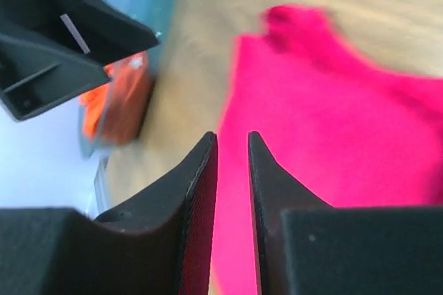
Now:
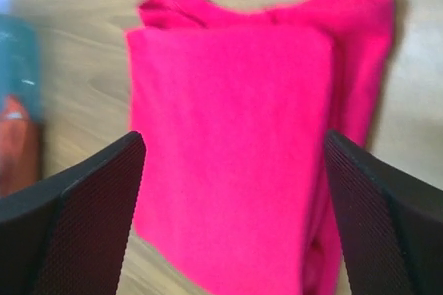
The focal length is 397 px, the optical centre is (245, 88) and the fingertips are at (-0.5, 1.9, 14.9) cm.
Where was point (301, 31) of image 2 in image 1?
[420, 125]
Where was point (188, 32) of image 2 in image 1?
[298, 66]
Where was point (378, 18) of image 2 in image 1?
out of view
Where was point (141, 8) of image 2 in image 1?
[268, 14]
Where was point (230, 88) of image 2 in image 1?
[325, 145]
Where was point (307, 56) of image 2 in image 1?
[418, 154]
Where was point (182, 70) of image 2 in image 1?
[279, 103]
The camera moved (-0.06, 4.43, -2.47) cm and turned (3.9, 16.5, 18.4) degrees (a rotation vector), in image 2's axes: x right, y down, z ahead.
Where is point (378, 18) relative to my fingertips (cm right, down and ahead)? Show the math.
Match in image 1: out of view, so can't triangulate
Depth by eye ≈ 21.7 cm
Right of the camera = (x − centre x) × depth ÷ focal length = (378 − 245) × 21.7 ÷ 397 = 7.3 cm
Down from the camera = (y − centre y) × depth ÷ focal length = (18 − 88) × 21.7 ÷ 397 = -3.8 cm
From the fingertips = (right, down, depth) − fingertips = (7.3, -3.8, 21.7) − (-0.5, 1.9, 14.9) = (7.8, -5.7, 6.8) cm
Would the fingertips close on that exact spot? no
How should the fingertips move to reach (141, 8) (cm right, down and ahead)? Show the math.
Match in image 1: (268, 14)
Lens distortion: small
With the camera's turn undone = (268, 14) rotated by (-3.9, -16.5, -18.4) degrees = (133, 54)
Disparity in y = 54 − 8 = 46 px
Pixels from centre = 54 − 88 = -34 px
Depth = (focal length × move down − pixels from centre × move ahead) ÷ disparity = (397 × 4.43 − (-34) × (-2.47)) ÷ 46 = (1758.71 − 83.98) ÷ 46 = 1674.73 ÷ 46 = 36.4 cm
Right of the camera = (x − centre x) × depth ÷ focal length = (141 − 245) × 36.4 ÷ 397 = -9.5 cm
Down from the camera = (y − centre y) × depth ÷ focal length = (8 − 88) × 36.4 ÷ 397 = -7.3 cm
From the fingertips = (right, down, depth) − fingertips = (-9.5, -7.3, 36.4) − (-0.5, 1.9, 14.9) = (-9.0, -9.2, 21.5) cm
Would the fingertips close on that exact spot? no
